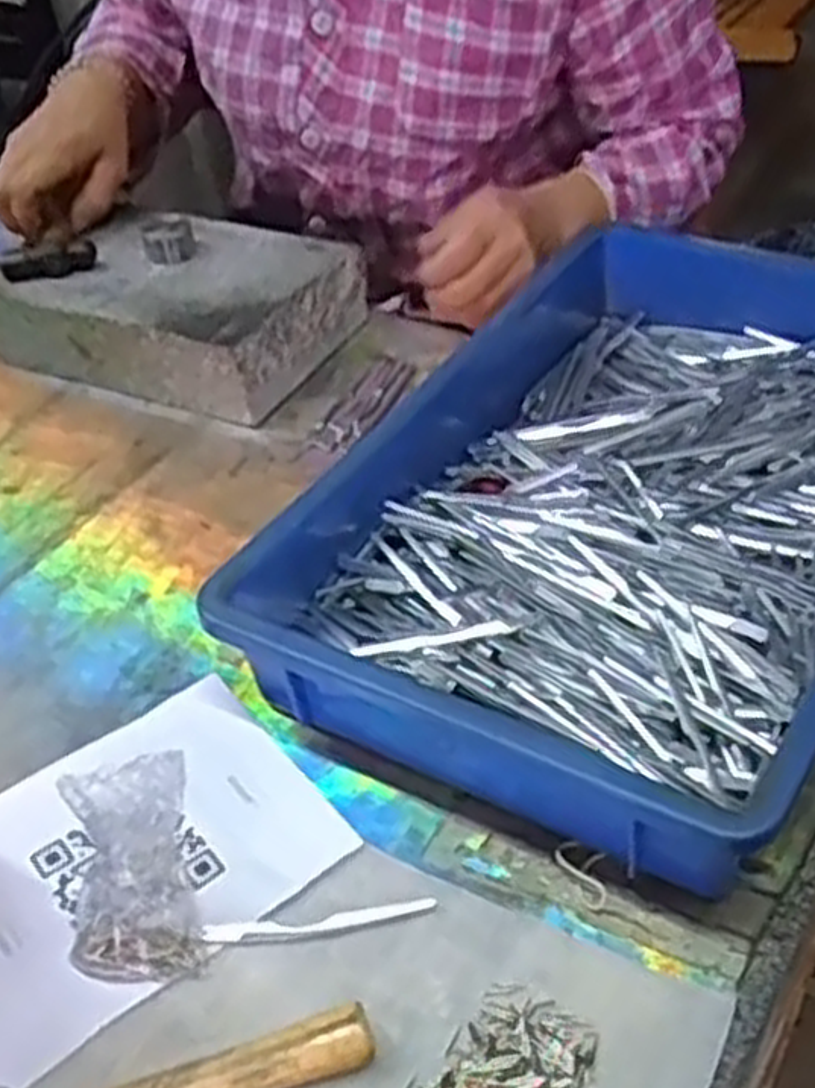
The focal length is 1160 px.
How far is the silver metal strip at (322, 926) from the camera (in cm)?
51.5
